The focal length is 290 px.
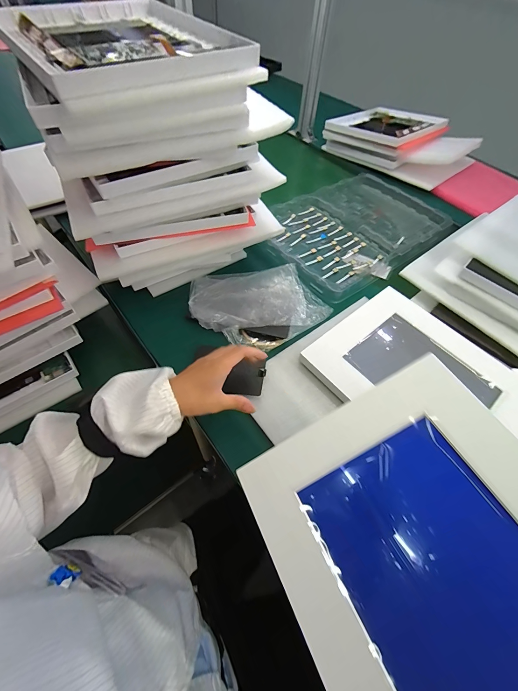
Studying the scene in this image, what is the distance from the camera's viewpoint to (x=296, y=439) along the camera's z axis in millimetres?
317

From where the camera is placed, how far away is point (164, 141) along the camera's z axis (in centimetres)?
36.3

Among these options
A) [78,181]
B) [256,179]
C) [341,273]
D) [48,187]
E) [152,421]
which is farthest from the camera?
[48,187]

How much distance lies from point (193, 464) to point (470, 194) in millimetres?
1172

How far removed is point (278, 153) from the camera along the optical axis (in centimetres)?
108.1

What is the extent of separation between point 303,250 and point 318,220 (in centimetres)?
13.6

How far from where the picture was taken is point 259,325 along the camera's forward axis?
512 millimetres

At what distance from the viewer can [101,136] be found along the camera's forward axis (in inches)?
13.06

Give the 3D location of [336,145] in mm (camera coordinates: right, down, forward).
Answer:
(247, -635, 919)

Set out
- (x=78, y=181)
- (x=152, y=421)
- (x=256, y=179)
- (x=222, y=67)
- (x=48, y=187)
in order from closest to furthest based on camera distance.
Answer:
1. (x=152, y=421)
2. (x=222, y=67)
3. (x=78, y=181)
4. (x=256, y=179)
5. (x=48, y=187)

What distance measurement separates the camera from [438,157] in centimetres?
79.2

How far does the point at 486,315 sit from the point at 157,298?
61.6 centimetres

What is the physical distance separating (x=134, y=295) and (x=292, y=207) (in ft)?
1.498

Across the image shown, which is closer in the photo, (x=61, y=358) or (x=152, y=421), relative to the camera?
(x=152, y=421)

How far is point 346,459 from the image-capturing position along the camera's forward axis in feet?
0.965

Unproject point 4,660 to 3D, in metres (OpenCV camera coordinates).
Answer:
(-0.154, 0.190, 0.175)

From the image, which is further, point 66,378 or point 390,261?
point 390,261

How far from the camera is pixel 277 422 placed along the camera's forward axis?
0.433 meters

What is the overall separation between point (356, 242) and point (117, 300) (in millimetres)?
549

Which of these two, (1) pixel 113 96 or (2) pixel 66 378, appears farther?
(2) pixel 66 378

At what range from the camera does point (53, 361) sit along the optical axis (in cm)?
49.6

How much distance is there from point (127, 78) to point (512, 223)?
0.724 m

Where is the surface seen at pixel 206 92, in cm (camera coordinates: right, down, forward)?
(-6.4, -30.6, 35.0)
